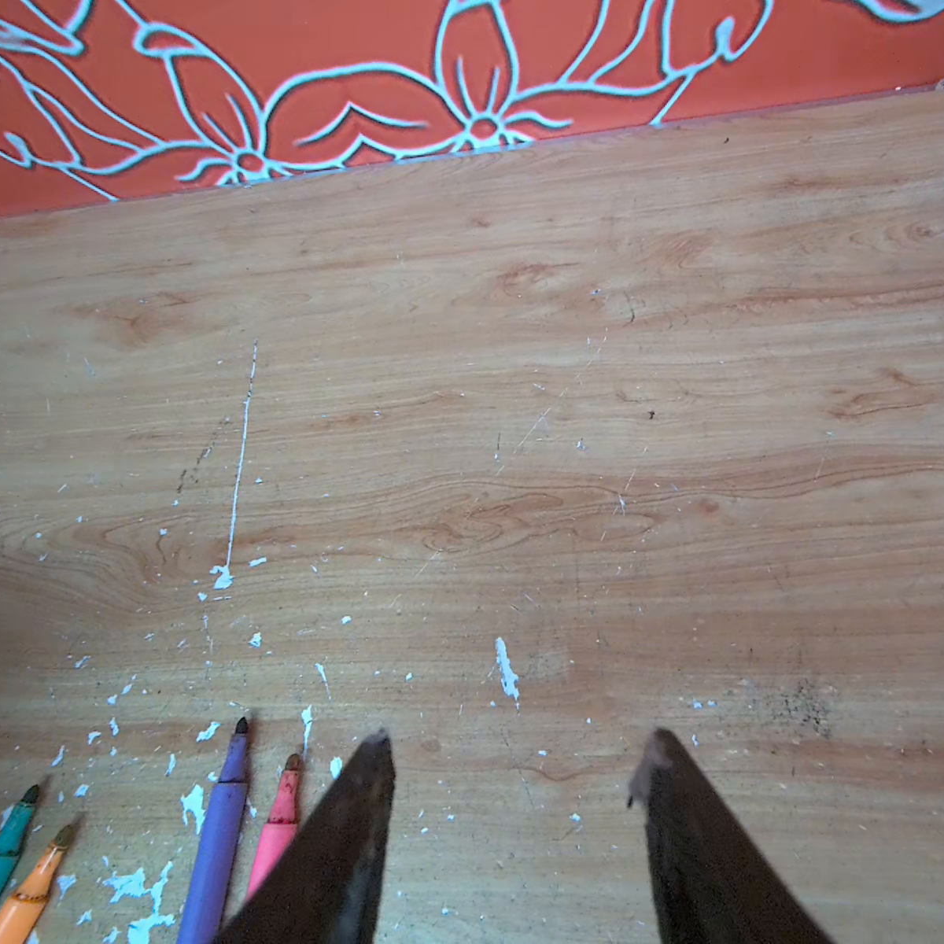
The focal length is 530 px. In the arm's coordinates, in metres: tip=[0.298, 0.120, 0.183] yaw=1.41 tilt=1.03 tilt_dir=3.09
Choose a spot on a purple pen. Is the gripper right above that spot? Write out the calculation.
Purple pen: pixel (229, 798)
Spot straight below the gripper: (576, 788)
Offset right in the picture: about -0.157 m
Offset up in the picture: about -0.002 m
Picture right, in the arm's axes = (cos(yaw), sin(yaw)) = (cos(1.41), sin(1.41)) = (0.160, 0.987)
Picture up, in the arm's axes = (-sin(yaw), cos(yaw)) = (-0.987, 0.160)
Move = offset right * picture right + offset up * picture up = -0.157 * (0.160, 0.987) + (-0.002) * (-0.987, 0.160) = (-0.023, -0.155) m
Target = tip + move = (0.298, 0.120) + (-0.023, -0.155) = (0.275, -0.035) m
Length of the move = sqrt((-0.023)^2 + (-0.155)^2) = 0.157 m
Lined up (within 0.02 m)? 0.157 >= 0.02, so no
